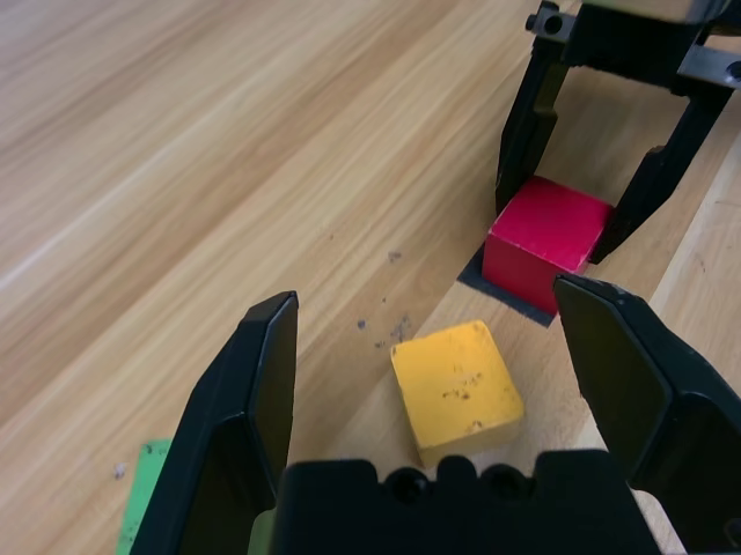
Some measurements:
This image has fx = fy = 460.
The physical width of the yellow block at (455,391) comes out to 0.039 meters.
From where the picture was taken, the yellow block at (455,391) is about 0.162 meters away.
